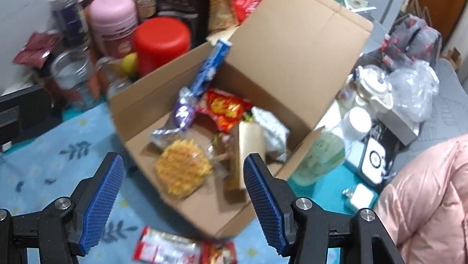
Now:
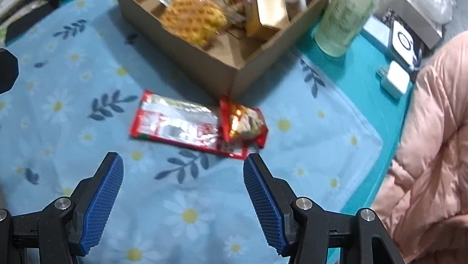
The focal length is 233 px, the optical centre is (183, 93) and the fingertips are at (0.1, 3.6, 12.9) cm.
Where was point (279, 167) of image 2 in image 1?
out of view
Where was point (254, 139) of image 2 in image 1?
out of view
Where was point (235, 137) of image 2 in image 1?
out of view
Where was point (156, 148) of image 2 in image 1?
out of view
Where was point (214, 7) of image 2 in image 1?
[203, 162]
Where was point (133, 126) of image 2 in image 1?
[136, 253]
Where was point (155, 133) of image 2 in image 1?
[153, 259]
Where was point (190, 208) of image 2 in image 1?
out of view
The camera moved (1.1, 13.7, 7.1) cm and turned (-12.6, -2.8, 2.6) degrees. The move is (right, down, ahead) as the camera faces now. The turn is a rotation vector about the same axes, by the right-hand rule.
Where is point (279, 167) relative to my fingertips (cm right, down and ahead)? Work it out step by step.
In image 1: out of view, so can't triangulate
Estimated depth ≈ 24.2 cm
Right of the camera ≈ 11.1 cm
Down from the camera ≈ 8.5 cm
From the fingertips = (right, down, depth) - fingertips = (11.1, 8.5, 24.2) - (0.1, 3.6, 12.9) = (11.0, 4.9, 11.3) cm
If I closed now, would that point be between the fingertips? no
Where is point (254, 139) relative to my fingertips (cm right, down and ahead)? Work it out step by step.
In image 1: out of view, so can't triangulate
Estimated depth ≈ 24.6 cm
Right of the camera ≈ 7.9 cm
Down from the camera ≈ 5.0 cm
From the fingertips = (right, down, depth) - fingertips = (7.9, 5.0, 24.6) - (0.1, 3.6, 12.9) = (7.8, 1.4, 11.7) cm
If I closed now, would that point be between the fingertips? no
